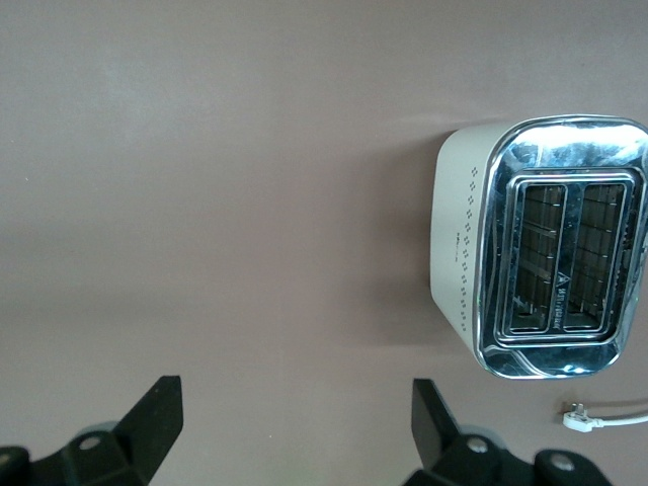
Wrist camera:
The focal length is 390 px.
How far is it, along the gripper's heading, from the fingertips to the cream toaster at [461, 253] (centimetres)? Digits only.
23.9
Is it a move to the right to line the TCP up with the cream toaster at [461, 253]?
Yes
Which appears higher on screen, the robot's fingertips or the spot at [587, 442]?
The robot's fingertips
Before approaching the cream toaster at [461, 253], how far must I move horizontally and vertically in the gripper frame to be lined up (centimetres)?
right 15.1 / up 2.3
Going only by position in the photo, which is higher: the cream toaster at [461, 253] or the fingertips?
The cream toaster at [461, 253]
